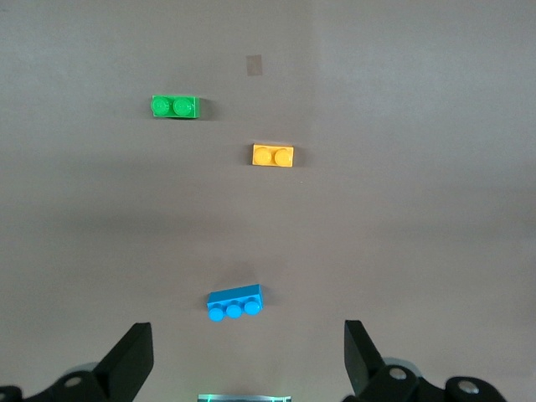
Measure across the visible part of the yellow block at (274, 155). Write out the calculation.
Actual size ≈ 6.1 cm
Endpoints: (253, 154), (292, 157)
Size in the image = √((292 − 253)² + (157 − 154)²) = 39 px
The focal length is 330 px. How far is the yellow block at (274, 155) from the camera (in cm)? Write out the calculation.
Distance = focal length × actual size / size in the image = 330 × 6.1 / 39 = 51.6 cm
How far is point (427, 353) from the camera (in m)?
0.648
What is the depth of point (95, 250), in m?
0.572
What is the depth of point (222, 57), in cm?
49.9
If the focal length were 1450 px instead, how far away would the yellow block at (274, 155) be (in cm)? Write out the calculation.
Distance = focal length × actual size / size in the image = 1450 × 6.1 / 39 = 226.8 cm
